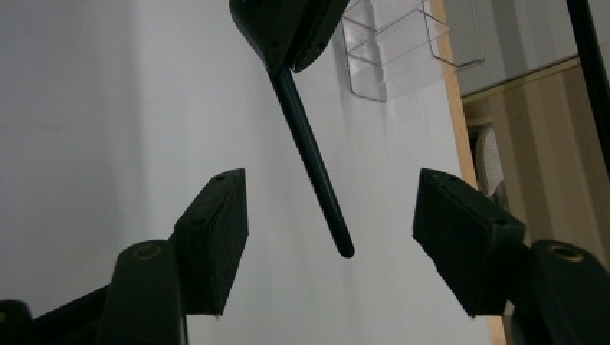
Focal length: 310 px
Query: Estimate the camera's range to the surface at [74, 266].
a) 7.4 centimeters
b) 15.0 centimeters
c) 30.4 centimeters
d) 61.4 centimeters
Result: b)
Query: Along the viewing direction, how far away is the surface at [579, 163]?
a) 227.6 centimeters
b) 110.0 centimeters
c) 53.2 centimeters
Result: b)
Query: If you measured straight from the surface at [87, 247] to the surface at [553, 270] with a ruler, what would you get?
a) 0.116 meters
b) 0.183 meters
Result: b)
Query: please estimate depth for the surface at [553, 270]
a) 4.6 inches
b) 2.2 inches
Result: b)
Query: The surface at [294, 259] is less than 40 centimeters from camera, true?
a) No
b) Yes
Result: b)
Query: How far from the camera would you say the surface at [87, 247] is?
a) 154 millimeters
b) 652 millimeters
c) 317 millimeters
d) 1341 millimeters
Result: a)
